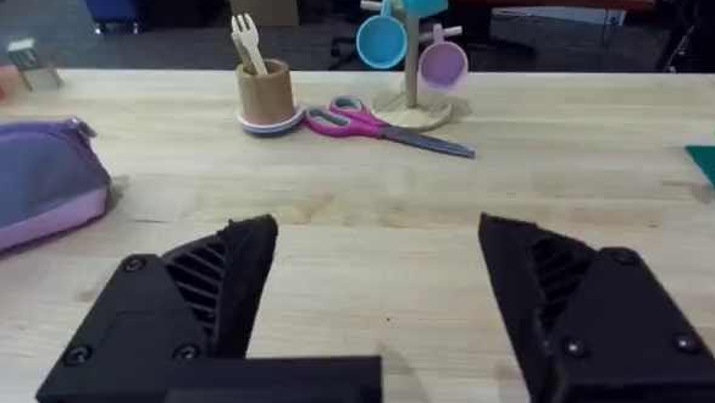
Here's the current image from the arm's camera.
Prompt: Tell me how far into the scene the point at (136, 375) sits, measured from the camera. I need it in mm. Reply in plain English.
Response: The depth is 103 mm.

Prompt: Estimate the real-world distance between the point at (519, 170) and the point at (500, 97). I need it in mm. Reply in plain English.
Response: The distance is about 154 mm.

Prompt: closer one? the point at (637, 27) / the point at (500, 67)
Reply in plain English.
Response: the point at (500, 67)

Prompt: I'd like the distance from the camera to the point at (183, 150). I need it in mm. Reply in plain English.
Response: Estimated at 508 mm.

Prompt: If I'm looking through this camera, how far away is the point at (247, 166) (mm)? Reply in plain English.
Response: About 478 mm from the camera.

Prompt: From the camera's point of view, is the point at (500, 97) or the point at (519, 170) farther away? Reply in plain English.
Response: Farther: the point at (500, 97)

